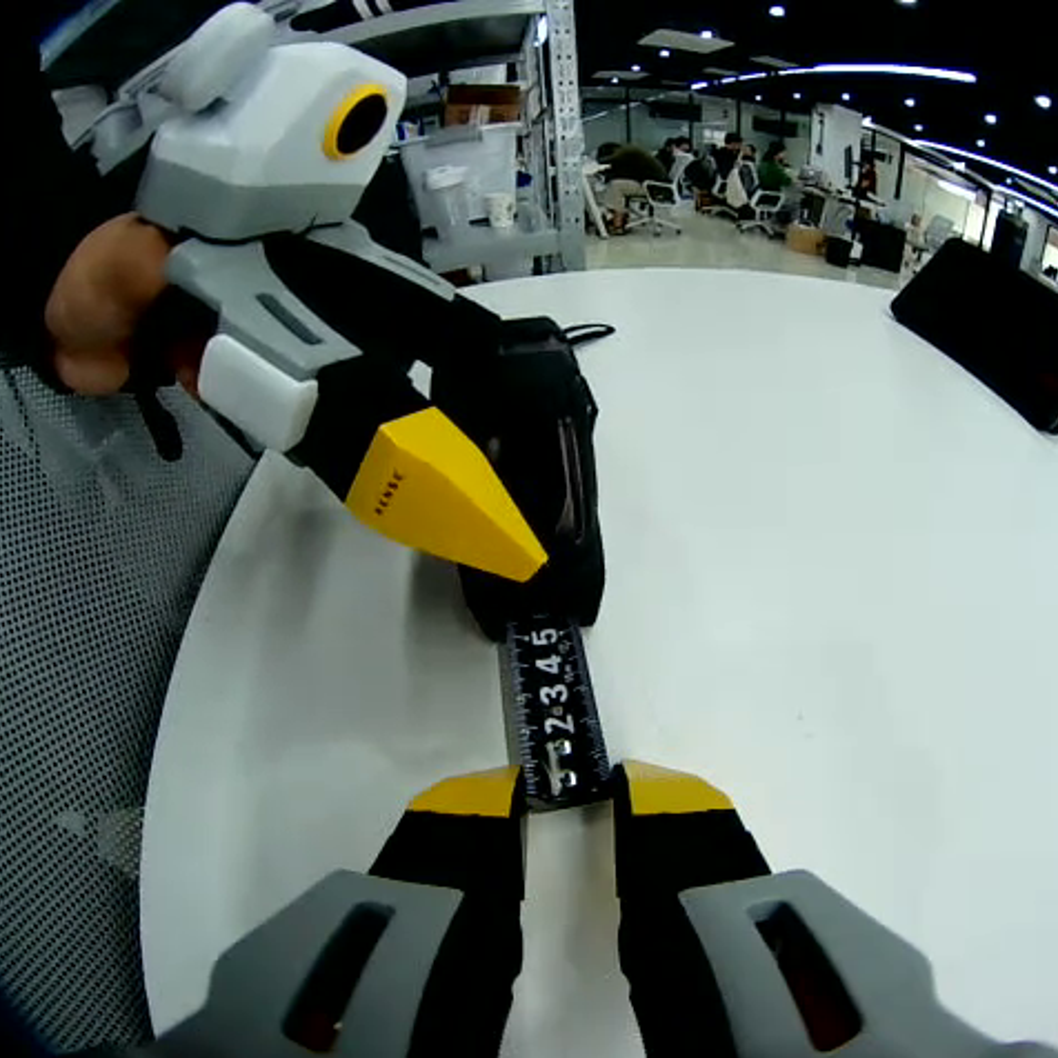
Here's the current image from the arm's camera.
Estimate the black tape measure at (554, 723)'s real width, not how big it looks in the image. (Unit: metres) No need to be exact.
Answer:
0.02 m
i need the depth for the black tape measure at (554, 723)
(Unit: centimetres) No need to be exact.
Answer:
12 cm
